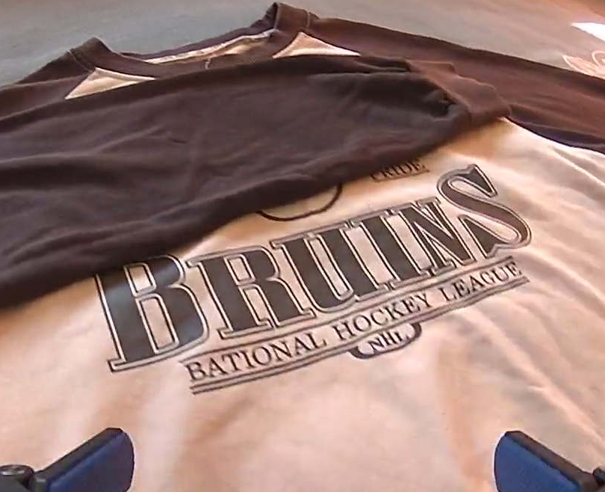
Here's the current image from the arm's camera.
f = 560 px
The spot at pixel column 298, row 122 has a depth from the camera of 0.352 meters.
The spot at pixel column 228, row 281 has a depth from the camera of 0.255 meters.
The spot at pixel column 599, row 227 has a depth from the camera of 0.316 meters.
